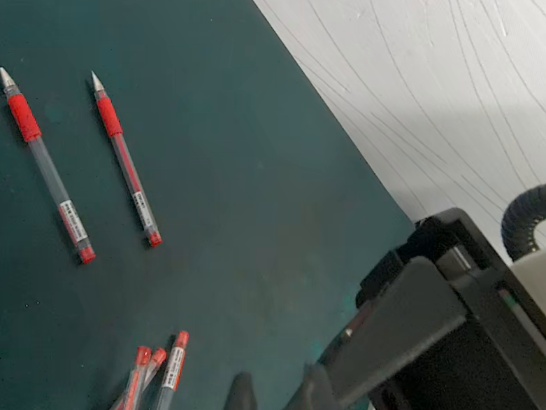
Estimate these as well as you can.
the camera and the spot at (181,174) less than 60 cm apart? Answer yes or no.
Yes
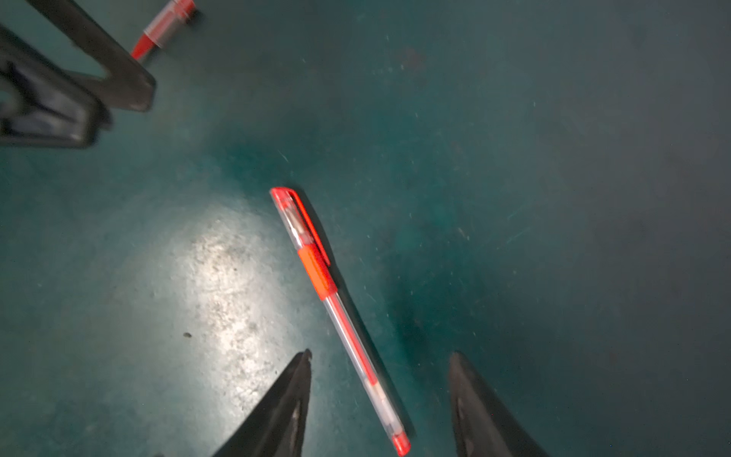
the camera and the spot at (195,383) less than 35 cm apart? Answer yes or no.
Yes
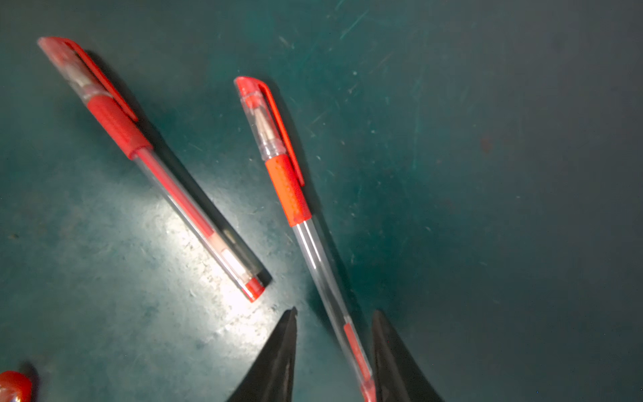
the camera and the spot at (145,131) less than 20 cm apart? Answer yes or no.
Yes
